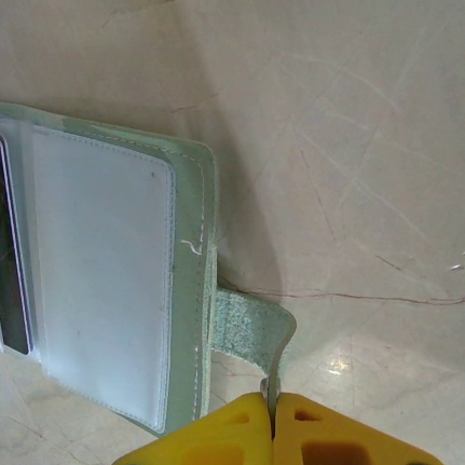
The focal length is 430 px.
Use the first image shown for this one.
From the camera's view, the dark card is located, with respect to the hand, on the left.
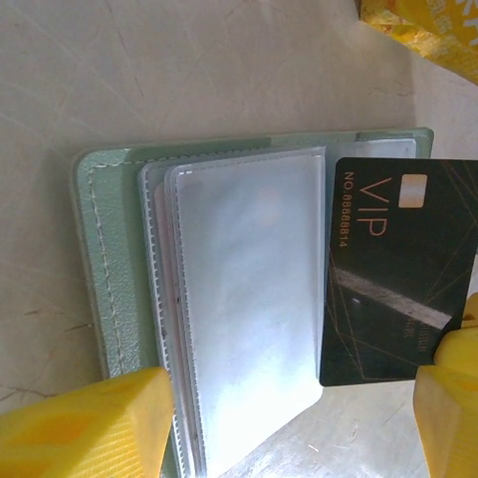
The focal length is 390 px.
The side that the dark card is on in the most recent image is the right.
